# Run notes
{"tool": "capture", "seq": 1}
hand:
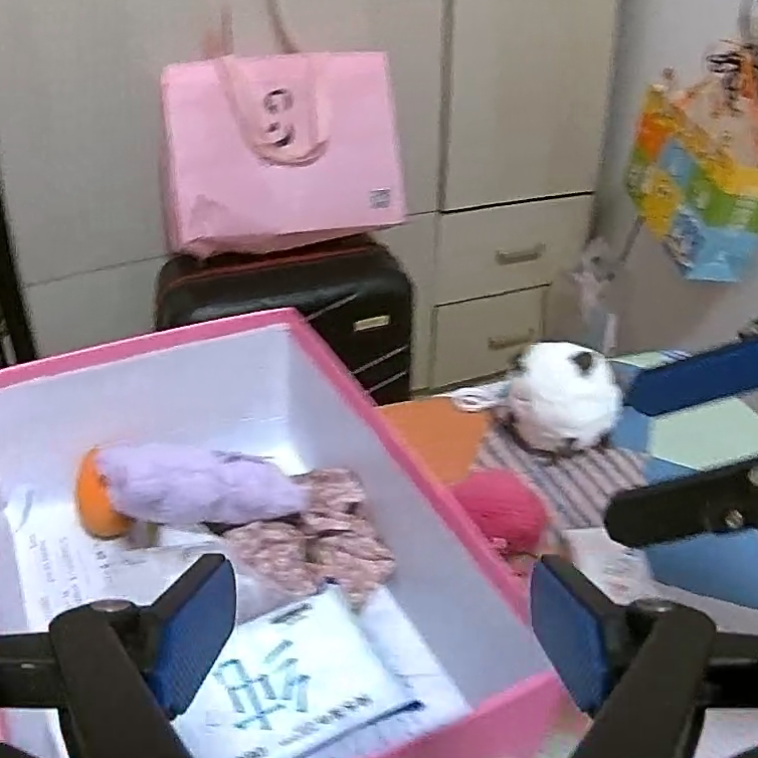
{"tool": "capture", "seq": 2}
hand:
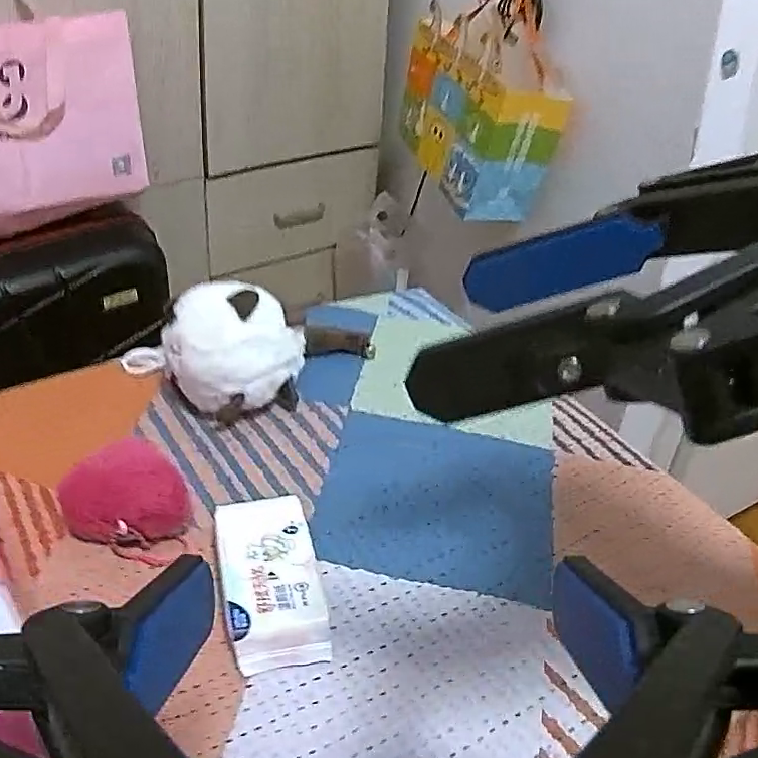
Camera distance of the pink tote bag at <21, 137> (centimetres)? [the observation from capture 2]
Somewhere near 83.3 centimetres.
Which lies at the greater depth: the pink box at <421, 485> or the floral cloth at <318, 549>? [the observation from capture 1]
The floral cloth lies farther out.
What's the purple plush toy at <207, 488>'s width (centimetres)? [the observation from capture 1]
Around 3.9 centimetres, I'd say.
